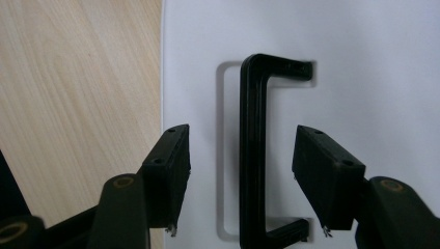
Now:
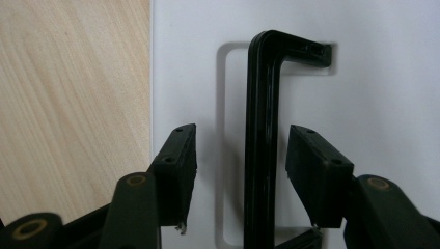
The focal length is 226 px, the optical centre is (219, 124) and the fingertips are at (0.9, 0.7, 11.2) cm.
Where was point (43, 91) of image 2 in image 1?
[69, 104]
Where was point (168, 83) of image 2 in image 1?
[176, 95]
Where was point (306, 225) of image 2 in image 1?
[296, 216]
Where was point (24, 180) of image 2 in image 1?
[52, 180]
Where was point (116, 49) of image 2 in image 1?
[131, 67]
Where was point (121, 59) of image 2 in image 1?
[136, 76]
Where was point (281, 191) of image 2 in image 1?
[270, 184]
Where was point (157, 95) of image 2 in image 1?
[166, 106]
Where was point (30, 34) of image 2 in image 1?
[60, 56]
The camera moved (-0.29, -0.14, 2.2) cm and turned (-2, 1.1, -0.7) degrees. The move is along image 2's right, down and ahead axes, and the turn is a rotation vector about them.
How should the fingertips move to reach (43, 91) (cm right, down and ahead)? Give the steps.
In image 1: (69, 104)
Lens distortion: small
Corrected for the turn = (69, 104) rotated by (2, -1.1, 0.7) degrees = (62, 94)
Parallax in x = 62 - 43 = 19 px
Pixels from centre = 62 - 219 = -157 px
Depth = (focal length * move right - pixels from centre * move ahead) / parallax = (226 * (-0.29) - (-157) * 2.2) / 19 = (-65.54 - (-345.4)) / 19 = 279.86 / 19 = 14.7 cm
Right of the camera ~ -11.6 cm
Down from the camera ~ -2.1 cm
From the fingertips = (right, down, depth) - fingertips = (-11.6, -2.1, 14.7) - (0.9, 0.7, 11.2) = (-12.5, -2.8, 3.5) cm
Between the fingers? no
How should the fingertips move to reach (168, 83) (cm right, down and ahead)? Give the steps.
In image 1: (176, 95)
Lens distortion: small
Corrected for the turn = (176, 95) rotated by (2, -1.1, 0.7) degrees = (172, 86)
Parallax in x = 172 - 168 = 4 px, too small to triangulate
Depth ~ 12.0 cm
Right of the camera = (x - centre x) * depth / focal length = (168 - 219) * 12.0 / 226 = -2.7 cm
Down from the camera = (y - centre y) * depth / focal length = (83 - 124) * 12.0 / 226 = -2.2 cm
From the fingertips = (right, down, depth) - fingertips = (-2.7, -2.2, 12.0) - (0.9, 0.7, 11.2) = (-3.6, -2.9, 0.8) cm
Between the fingers? no
